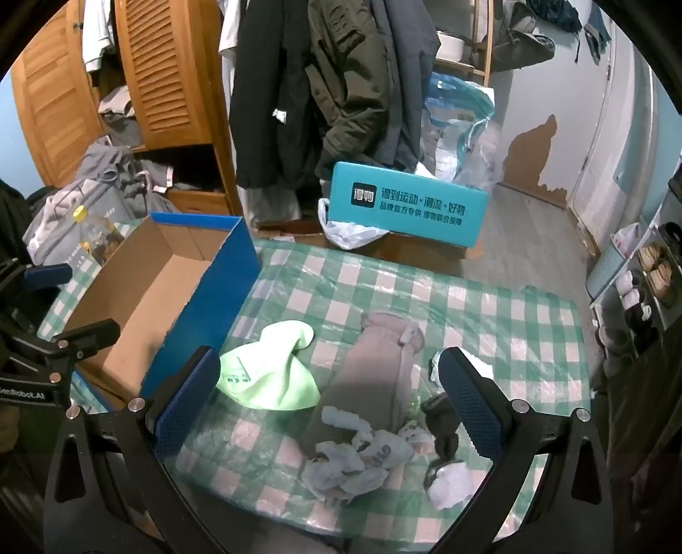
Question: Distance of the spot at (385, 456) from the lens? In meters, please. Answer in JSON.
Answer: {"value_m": 0.204}

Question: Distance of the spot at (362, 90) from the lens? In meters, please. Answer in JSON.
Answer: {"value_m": 0.416}

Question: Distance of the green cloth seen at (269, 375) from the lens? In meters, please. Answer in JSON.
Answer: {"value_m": 0.286}

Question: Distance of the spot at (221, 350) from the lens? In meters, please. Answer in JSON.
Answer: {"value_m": 0.336}

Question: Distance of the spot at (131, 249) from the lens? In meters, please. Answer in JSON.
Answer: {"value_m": 0.366}

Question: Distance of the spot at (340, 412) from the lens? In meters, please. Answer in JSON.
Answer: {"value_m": 0.251}

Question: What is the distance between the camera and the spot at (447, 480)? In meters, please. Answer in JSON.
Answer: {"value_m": 0.196}

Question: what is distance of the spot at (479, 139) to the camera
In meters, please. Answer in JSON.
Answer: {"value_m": 0.411}

